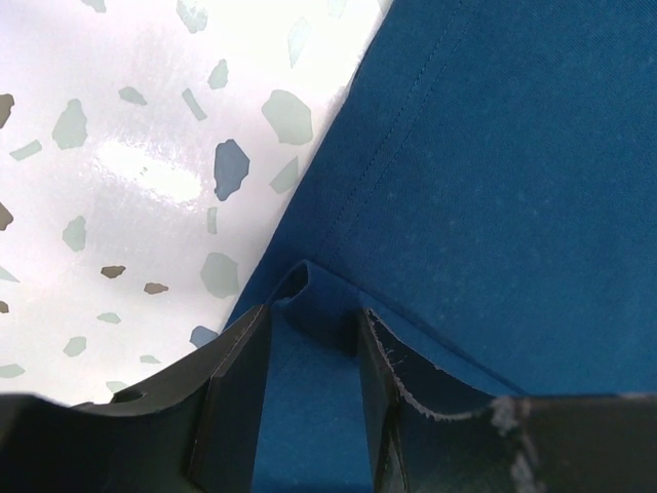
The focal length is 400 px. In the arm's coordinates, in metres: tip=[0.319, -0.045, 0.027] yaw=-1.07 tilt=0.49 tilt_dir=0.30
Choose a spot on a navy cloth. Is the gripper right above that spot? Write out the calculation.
Navy cloth: pixel (475, 199)
Spot straight below the gripper: (311, 307)
Offset right in the picture ~ 0.066 m
Offset up in the picture ~ 0.039 m
Picture right, in the arm's axes = (cos(yaw), sin(yaw)) = (cos(-1.07), sin(-1.07)) = (0.480, -0.877)
Picture up, in the arm's axes = (-sin(yaw), cos(yaw)) = (0.877, 0.480)
Move = offset right * picture right + offset up * picture up = 0.066 * (0.480, -0.877) + 0.039 * (0.877, 0.480) = (0.066, -0.039) m
New position = tip + move = (0.319, -0.045) + (0.066, -0.039) = (0.385, -0.084) m
Length of the move = sqrt(0.066**2 + (-0.039)**2) = 0.077 m
Lined up (within 0.02 m)? 0.077 >= 0.02, so no
